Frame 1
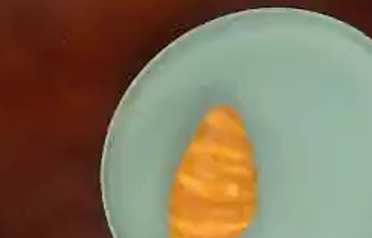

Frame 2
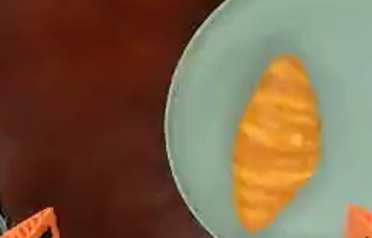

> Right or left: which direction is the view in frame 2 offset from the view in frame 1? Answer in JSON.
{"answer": "left"}
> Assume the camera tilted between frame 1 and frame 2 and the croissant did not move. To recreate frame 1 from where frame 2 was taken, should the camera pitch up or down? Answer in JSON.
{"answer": "up"}
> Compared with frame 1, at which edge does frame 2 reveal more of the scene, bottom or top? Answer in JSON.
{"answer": "bottom"}
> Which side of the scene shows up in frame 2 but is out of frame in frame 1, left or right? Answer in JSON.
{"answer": "left"}
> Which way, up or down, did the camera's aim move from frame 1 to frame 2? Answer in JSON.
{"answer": "down"}
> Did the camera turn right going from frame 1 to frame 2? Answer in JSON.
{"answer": "no"}
